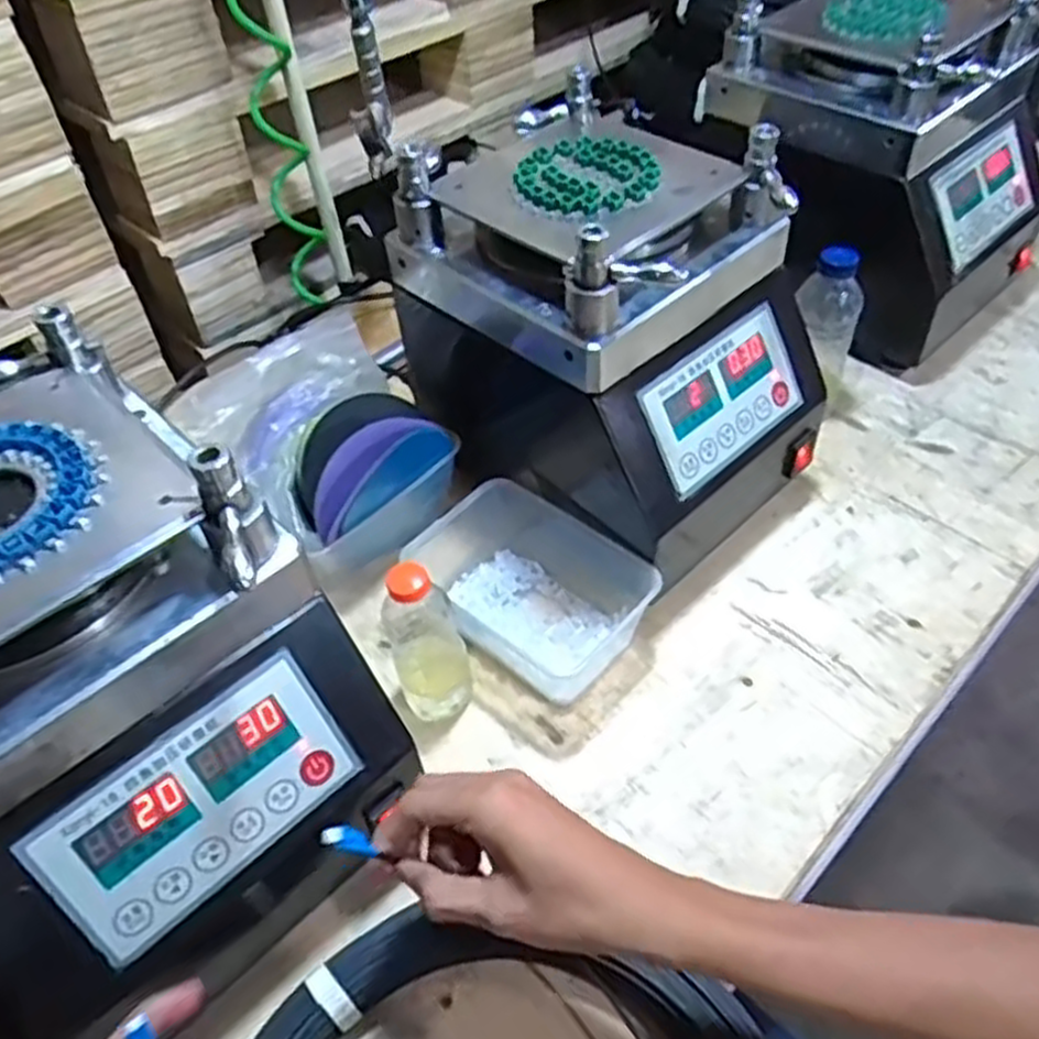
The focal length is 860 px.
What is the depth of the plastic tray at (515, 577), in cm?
66.7
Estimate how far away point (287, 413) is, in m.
0.65
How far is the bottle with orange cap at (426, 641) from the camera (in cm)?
60.0
